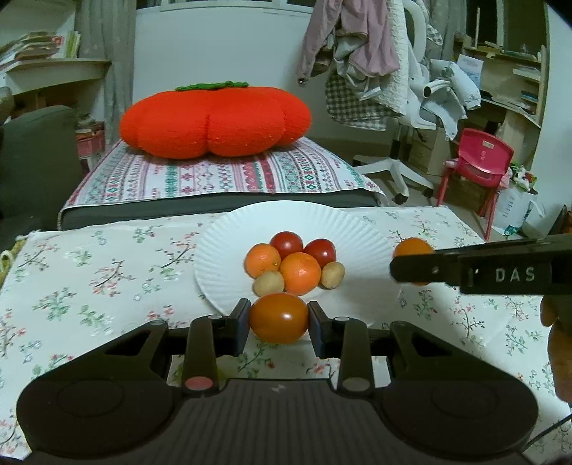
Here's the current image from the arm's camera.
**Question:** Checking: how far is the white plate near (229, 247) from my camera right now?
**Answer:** 29.1 centimeters

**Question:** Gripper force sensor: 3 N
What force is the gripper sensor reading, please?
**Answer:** 3 N

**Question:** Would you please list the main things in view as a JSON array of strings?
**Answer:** ["plate", "small tomatoes", "pumpkin-shaped cushion", "floral tablecloth", "chairs", "clothes", "shelves", "robot gripper"]

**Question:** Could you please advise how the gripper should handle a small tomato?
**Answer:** Grip it gently with light, even pressure so that the skin doesn't split.

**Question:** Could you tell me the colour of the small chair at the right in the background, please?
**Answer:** Pinkish red

